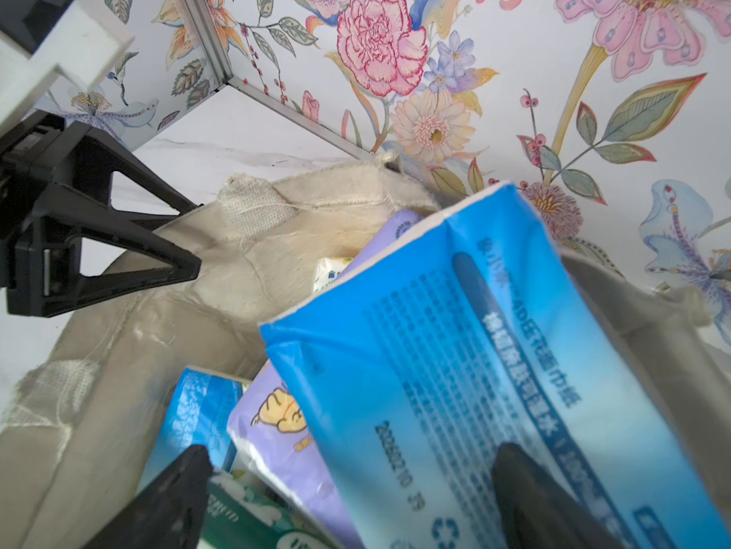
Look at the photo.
### After a horizontal flip of the picture, which one should I tell a viewer is the rightmost, the lilac pack at pixel (268,431) or the blue pack at pixel (450,353)?
the lilac pack

### Would a robot that believes the blue pack at pixel (450,353) is further right than the lilac pack at pixel (268,431) in this view be mistaken?
no

